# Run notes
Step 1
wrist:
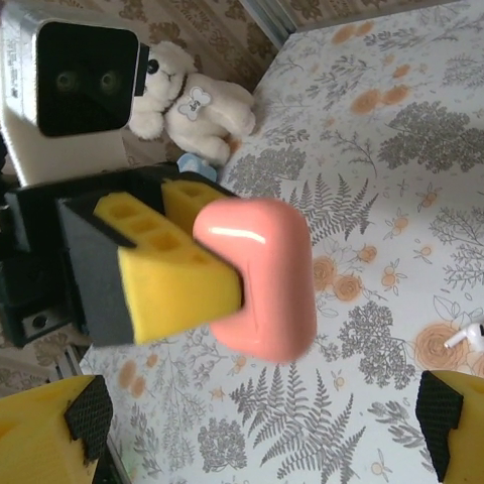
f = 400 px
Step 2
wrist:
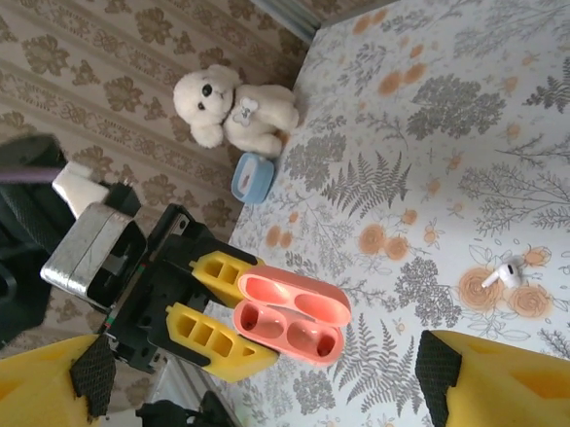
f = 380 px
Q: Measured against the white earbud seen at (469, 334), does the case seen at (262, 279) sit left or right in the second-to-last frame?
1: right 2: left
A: 2
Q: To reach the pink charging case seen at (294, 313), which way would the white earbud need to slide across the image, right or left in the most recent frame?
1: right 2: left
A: 2
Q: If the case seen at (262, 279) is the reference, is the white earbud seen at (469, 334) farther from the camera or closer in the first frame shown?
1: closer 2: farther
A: 2
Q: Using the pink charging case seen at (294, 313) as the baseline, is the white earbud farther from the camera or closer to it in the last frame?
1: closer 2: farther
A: 2
